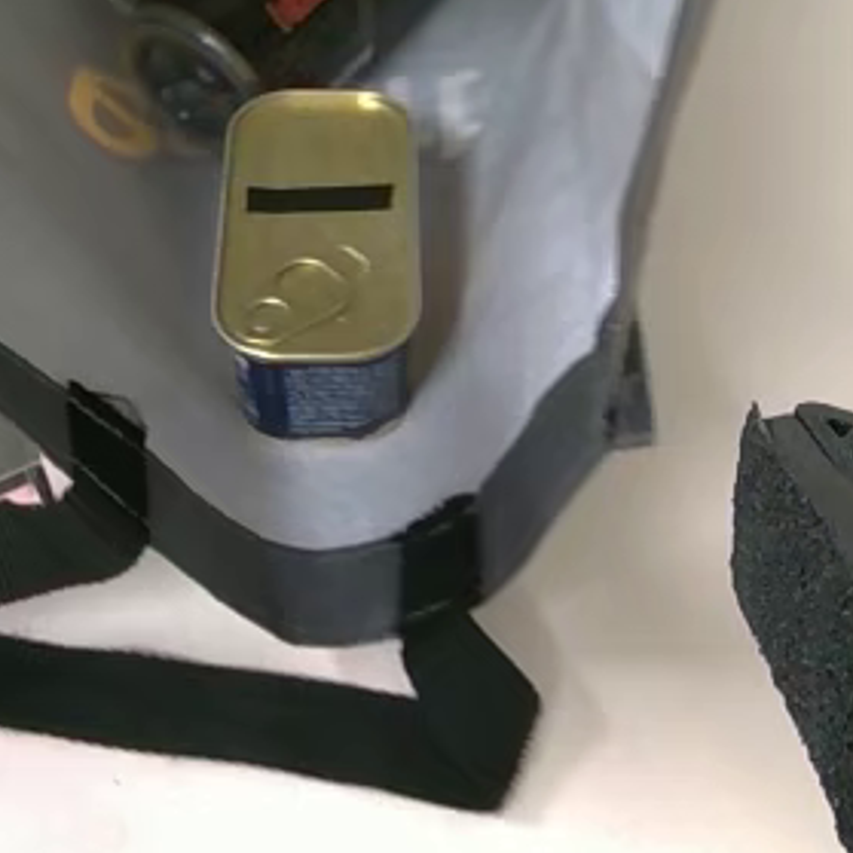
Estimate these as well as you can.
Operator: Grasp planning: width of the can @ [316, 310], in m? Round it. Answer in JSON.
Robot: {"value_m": 0.06}
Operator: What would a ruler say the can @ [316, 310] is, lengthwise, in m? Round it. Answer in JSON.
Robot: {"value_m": 0.11}
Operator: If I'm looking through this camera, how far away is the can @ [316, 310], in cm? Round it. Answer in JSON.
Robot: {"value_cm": 33}
